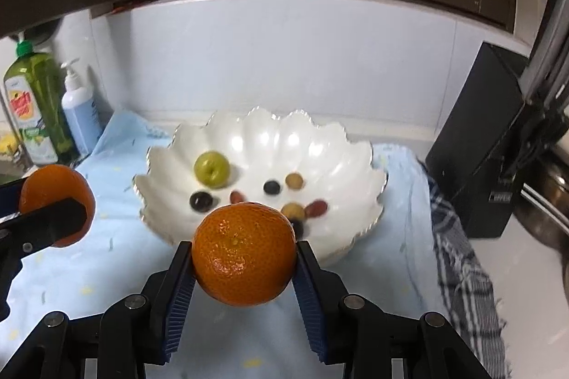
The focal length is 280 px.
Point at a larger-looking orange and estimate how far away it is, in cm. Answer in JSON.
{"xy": [243, 248], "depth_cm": 9.8}
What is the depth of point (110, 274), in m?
0.27
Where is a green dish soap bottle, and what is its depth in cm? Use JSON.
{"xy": [34, 86], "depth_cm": 36.6}
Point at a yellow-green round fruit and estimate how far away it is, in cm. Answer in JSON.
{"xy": [212, 169], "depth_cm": 35.4}
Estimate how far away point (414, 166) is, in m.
0.35
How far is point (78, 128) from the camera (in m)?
0.44
